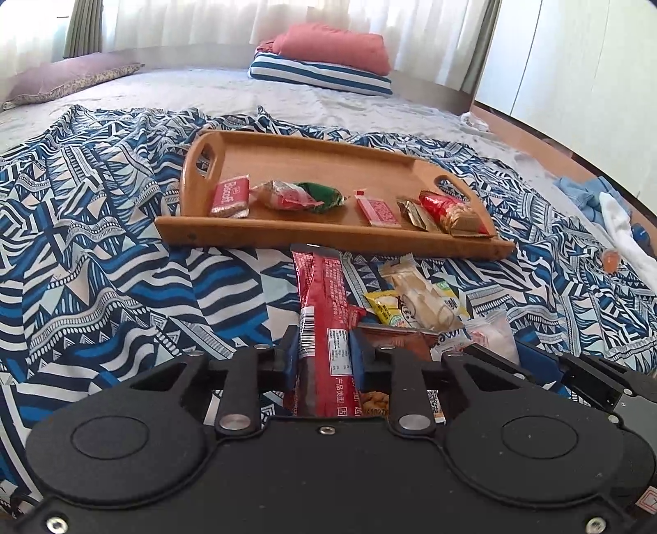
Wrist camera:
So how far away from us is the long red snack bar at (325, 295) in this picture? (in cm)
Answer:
16.6 centimetres or so.
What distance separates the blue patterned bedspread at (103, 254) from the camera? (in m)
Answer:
The depth is 0.199 metres.
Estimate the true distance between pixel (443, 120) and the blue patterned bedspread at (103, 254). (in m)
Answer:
It's about 1.252 metres.
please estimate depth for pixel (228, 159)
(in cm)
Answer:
Approximately 37.2 centimetres.
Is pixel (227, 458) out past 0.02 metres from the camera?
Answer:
yes
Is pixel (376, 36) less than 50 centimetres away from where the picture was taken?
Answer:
no
